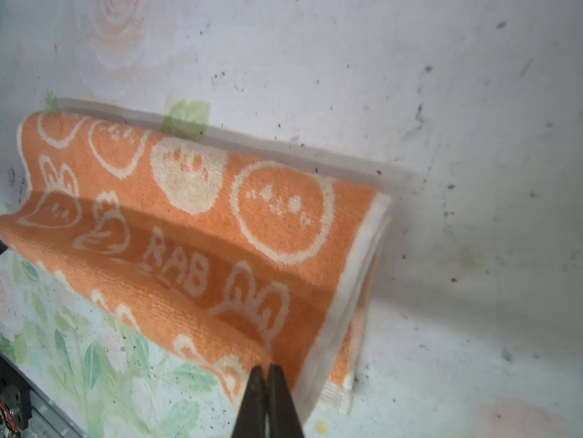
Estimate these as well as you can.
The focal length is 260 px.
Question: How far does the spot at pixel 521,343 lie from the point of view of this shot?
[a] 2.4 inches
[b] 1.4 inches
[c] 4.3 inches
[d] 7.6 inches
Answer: [c]

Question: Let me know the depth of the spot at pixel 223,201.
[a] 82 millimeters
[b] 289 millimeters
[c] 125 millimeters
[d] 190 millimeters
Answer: [c]

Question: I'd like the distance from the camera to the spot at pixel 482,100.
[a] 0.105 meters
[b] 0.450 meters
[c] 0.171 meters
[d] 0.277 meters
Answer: [a]

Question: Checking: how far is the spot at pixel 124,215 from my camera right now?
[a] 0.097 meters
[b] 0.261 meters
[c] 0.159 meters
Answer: [c]

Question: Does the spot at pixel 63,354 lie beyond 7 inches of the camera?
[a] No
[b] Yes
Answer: [b]

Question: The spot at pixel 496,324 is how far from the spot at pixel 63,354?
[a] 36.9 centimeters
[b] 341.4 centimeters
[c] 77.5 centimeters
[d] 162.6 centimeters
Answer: [a]

